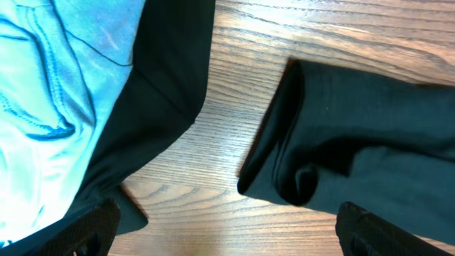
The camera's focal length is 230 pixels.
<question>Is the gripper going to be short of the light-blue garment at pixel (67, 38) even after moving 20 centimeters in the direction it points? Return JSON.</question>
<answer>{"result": false}</answer>
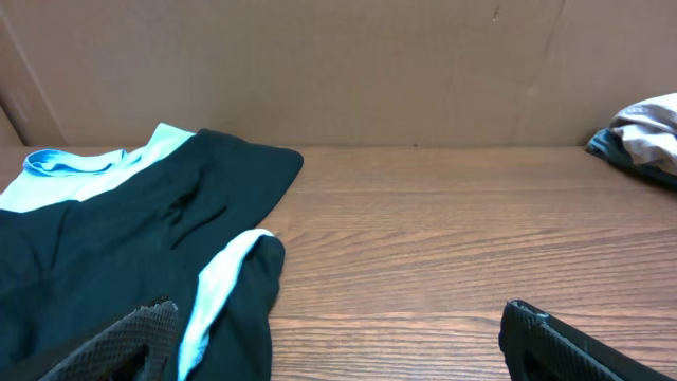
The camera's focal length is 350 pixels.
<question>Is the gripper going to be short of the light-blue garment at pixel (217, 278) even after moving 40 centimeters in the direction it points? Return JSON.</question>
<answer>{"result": false}</answer>
